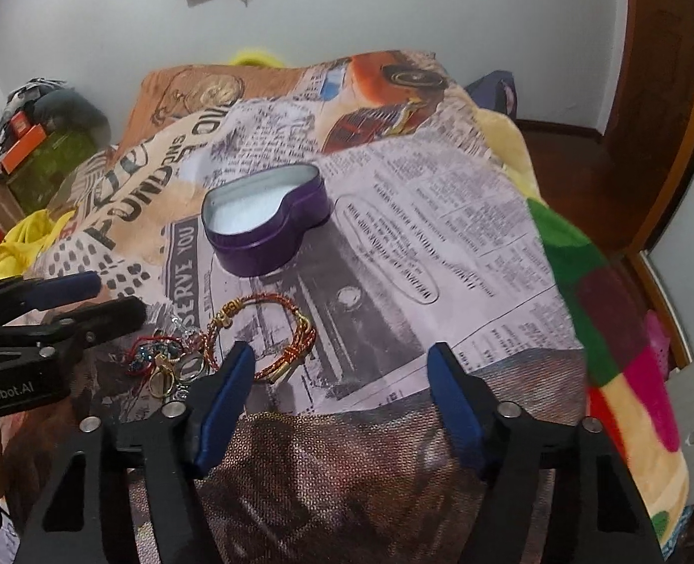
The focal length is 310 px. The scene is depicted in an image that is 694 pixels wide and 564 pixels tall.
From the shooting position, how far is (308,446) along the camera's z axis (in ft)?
0.395

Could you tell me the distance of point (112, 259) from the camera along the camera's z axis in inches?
8.50

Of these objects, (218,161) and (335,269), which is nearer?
(335,269)

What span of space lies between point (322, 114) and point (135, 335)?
0.319m

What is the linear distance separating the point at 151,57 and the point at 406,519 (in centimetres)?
173.4

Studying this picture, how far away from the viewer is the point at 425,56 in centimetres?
58.6

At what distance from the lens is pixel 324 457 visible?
11.7 cm

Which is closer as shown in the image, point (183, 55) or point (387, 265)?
point (387, 265)

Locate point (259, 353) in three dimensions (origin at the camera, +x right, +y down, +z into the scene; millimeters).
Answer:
(-47, 39, 159)

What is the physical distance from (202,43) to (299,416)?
1547 mm

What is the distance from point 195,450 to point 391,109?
0.427 meters

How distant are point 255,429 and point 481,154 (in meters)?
0.329

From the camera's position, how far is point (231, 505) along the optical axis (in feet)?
0.322

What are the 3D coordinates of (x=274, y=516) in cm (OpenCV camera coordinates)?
(-2.8, 9.7, 9.7)

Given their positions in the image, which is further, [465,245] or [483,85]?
[483,85]

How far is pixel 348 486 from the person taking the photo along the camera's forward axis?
0.109 metres

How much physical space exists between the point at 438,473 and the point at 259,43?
152.0 centimetres

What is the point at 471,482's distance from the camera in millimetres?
108

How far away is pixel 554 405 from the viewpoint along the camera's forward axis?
0.383 ft

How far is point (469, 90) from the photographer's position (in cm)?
113.2

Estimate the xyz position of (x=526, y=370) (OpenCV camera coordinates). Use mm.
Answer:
(89, 44, 130)

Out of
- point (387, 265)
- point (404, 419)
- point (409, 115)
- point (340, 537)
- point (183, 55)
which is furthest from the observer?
point (183, 55)

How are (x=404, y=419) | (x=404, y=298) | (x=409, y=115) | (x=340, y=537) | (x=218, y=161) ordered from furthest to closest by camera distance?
(x=409, y=115), (x=218, y=161), (x=404, y=298), (x=404, y=419), (x=340, y=537)
